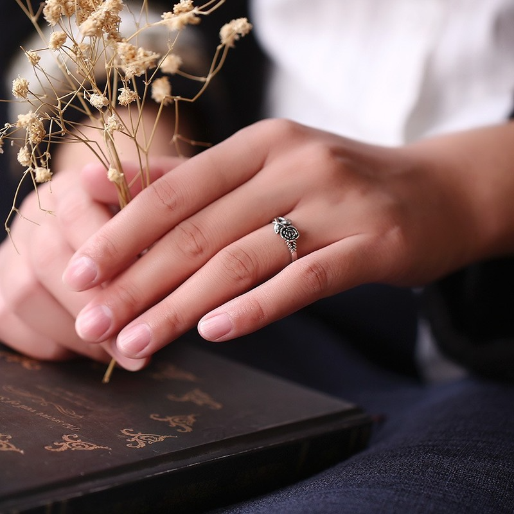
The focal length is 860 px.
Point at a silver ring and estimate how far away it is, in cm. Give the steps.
Location: (287, 234)
Opposite edges: (278, 216), (297, 257)
Span in pixels = √((297 - 278)² + (257 - 216)²) = 45 px
True span ≈ 1.6 cm
Distance from the camera = focal length · true span / span in pixels = 860 · 1.6 / 45 = 30.6 cm
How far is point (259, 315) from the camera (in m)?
0.288
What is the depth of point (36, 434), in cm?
26.7
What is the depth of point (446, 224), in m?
0.342
